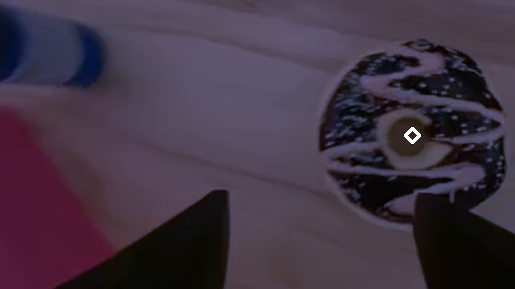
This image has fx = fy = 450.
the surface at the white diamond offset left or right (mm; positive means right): +42
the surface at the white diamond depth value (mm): 181
